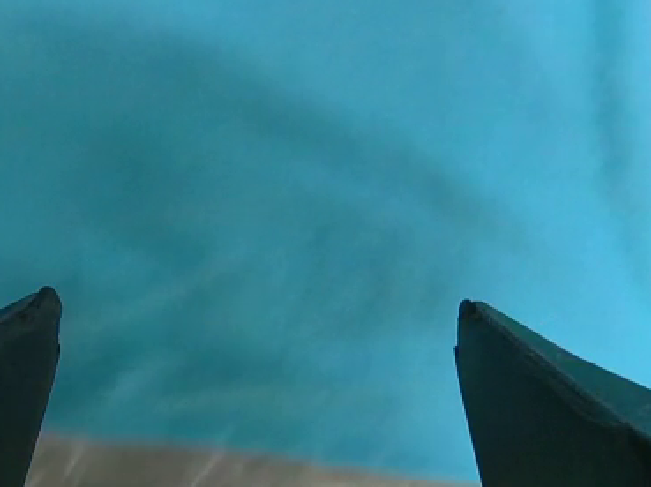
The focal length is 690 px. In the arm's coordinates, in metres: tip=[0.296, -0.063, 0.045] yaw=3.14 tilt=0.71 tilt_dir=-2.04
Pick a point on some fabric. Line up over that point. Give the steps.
Fabric: pixel (276, 80)
Where the gripper would land: (214, 265)
Error right in the image ≈ 0.017 m
Error up in the image ≈ 0.048 m
Image right, in the arm's axes = (cos(yaw), sin(yaw)) = (cos(3.14), sin(3.14)) = (-1.000, 0.002)
Image up, in the arm's axes = (-sin(yaw), cos(yaw)) = (-0.002, -1.000)
Move = error right × image right + error up × image up = 0.017 × (-1.000, 0.002) + 0.048 × (-0.002, -1.000) = (-0.017, -0.048) m
Goal = tip + move = (0.296, -0.063) + (-0.017, -0.048) = (0.279, -0.111) m
Length of the move = √((-0.017)² + (-0.048)²) = 0.051 m
Already lined up (within 0.02 m)? 0.051 ≥ 0.02, so no
